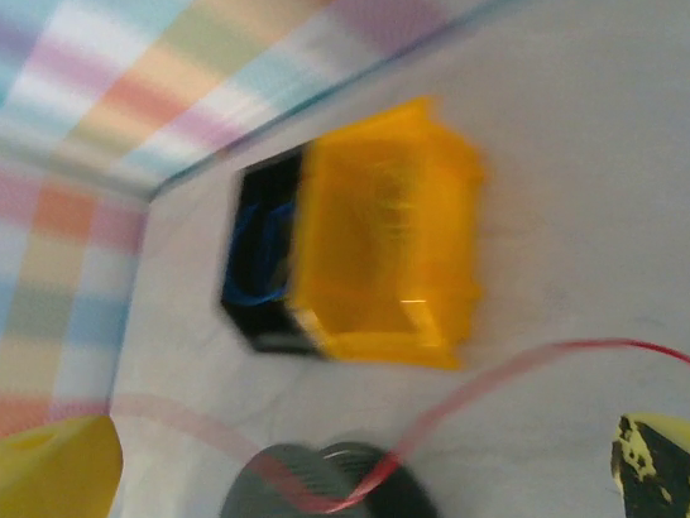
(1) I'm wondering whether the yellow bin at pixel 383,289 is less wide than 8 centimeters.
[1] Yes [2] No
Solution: [2]
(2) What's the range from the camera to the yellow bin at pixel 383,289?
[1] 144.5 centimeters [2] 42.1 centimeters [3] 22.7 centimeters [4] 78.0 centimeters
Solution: [2]
